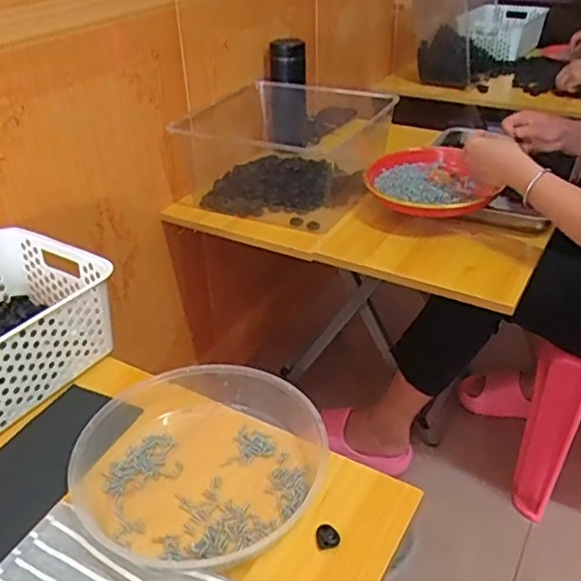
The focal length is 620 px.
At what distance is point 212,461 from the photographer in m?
0.600

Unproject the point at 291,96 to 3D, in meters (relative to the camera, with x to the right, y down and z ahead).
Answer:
(0.003, -0.390, 1.241)

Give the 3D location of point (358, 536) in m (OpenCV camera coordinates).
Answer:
(0.058, 0.211, 0.527)

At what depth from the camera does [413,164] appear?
3.577 ft

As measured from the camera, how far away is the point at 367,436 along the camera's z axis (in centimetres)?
119.3

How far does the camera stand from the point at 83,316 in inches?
26.74

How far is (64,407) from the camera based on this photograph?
2.238 ft

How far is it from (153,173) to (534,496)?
89.9 centimetres

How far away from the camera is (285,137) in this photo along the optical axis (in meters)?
1.304

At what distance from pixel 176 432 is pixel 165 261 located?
553 millimetres

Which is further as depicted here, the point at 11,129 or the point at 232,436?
the point at 11,129

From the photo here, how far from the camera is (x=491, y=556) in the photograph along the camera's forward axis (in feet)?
3.328

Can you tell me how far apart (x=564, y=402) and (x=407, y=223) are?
40.0cm

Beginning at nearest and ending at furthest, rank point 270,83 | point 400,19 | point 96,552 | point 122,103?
point 96,552 < point 122,103 < point 270,83 < point 400,19

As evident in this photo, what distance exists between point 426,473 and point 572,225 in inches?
21.37

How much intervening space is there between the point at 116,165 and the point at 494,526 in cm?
86.9

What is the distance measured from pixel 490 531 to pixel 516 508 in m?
0.090

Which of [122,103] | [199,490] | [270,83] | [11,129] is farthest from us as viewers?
[270,83]

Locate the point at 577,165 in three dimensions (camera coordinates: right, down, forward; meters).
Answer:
(0.523, -0.228, 1.120)

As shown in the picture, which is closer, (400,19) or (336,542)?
(336,542)

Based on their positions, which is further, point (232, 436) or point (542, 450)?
point (542, 450)

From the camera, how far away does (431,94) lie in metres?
1.750

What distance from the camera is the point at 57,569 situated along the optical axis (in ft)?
1.658
